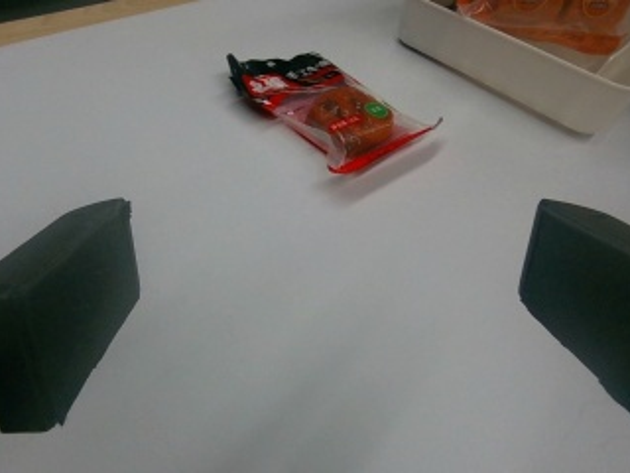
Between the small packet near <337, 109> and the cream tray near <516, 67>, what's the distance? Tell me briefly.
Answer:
Just about 18.2 cm.
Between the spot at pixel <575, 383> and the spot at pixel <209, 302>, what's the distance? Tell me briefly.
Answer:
Just about 18.7 cm.
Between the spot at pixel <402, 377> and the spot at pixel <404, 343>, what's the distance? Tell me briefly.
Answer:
Just about 1.8 cm.
